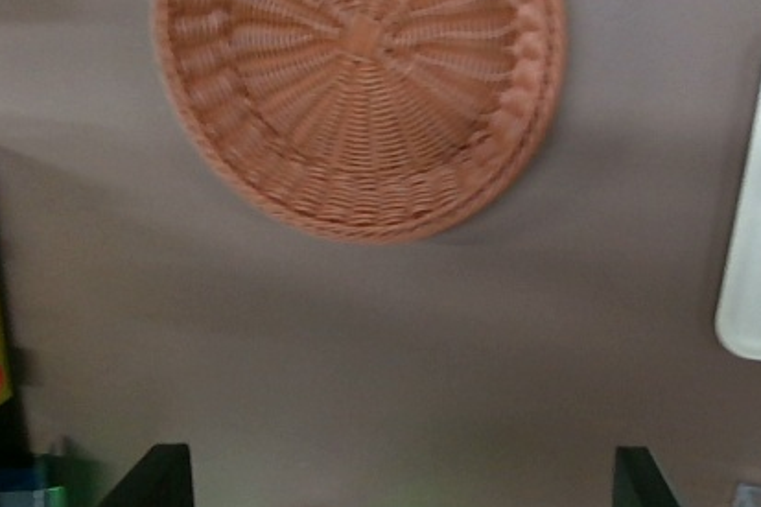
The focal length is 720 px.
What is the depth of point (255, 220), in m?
0.611
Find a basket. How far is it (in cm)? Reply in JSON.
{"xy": [360, 32], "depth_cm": 53.0}
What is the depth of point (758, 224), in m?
0.544
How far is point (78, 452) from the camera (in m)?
0.735
